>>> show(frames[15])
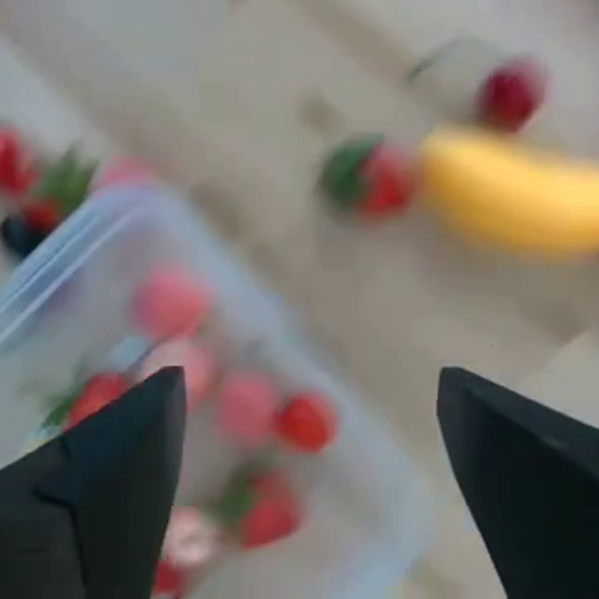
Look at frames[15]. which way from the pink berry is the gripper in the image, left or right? left
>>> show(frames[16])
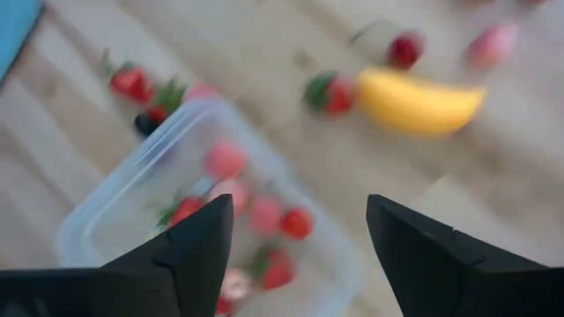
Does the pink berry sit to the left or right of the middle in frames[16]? right
